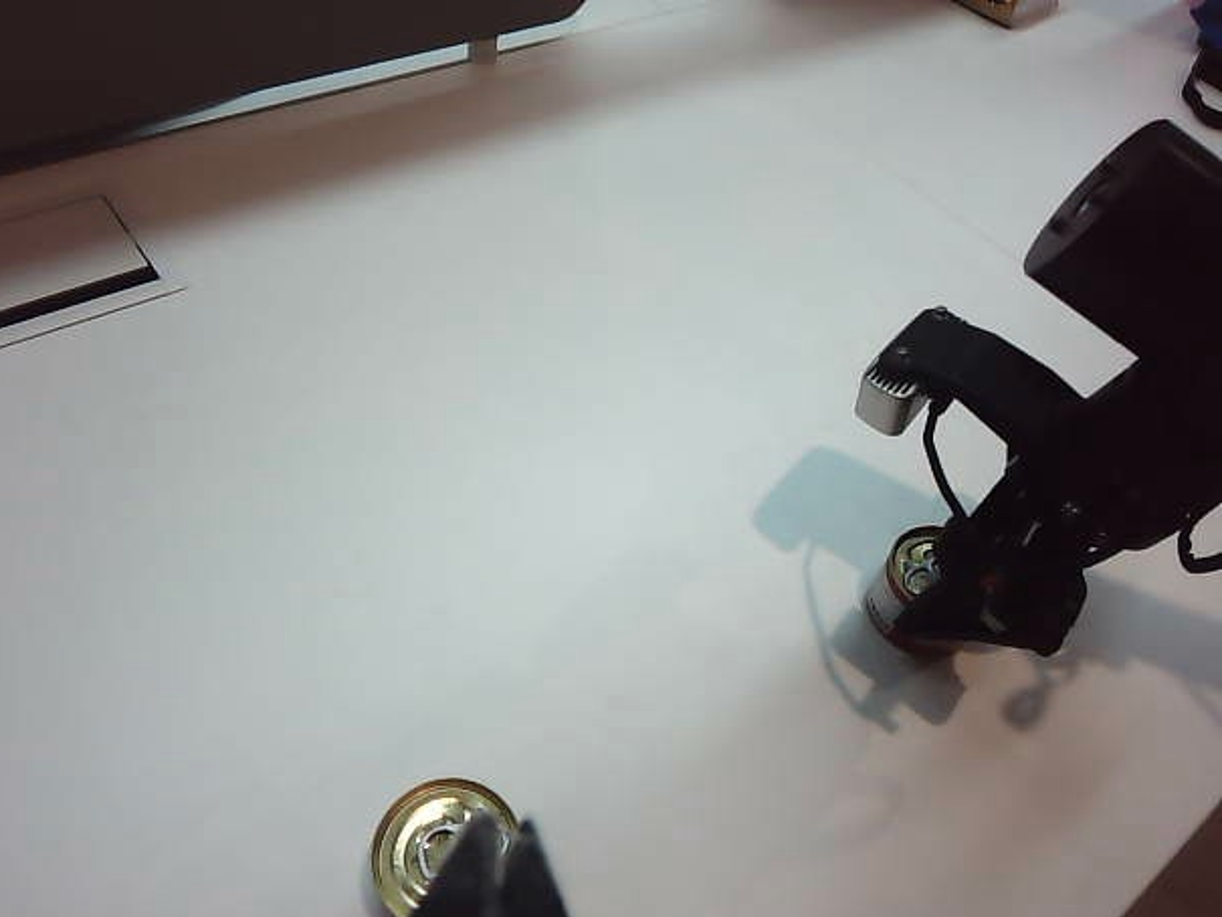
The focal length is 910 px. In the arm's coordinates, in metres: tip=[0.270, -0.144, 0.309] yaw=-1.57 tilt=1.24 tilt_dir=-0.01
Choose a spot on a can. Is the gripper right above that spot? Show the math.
Can: at (425, 819)
Spot straight below the gripper: below the picture
Gap right in the picture ≈ -0.036 m
Gap up in the picture ≈ 0.096 m
Picture right, in the arm's axes = (cos(yaw), sin(yaw)) = (cos(-1.57), sin(-1.57)) = (0.001, -1.000)
Picture up, in the arm's axes = (-sin(yaw), cos(yaw)) = (1.000, 0.001)
Move = gap right × picture right + gap up × picture up = -0.036 × (0.001, -1.000) + 0.096 × (1.000, 0.001) = (0.096, 0.036) m
Target = tip + move = (0.270, -0.144) + (0.096, 0.036) = (0.366, -0.108) m
Distance to move = √(0.096² + 0.036²) = 0.103 m
Lined up (within 0.02 m)? 0.103 ≥ 0.02, so no
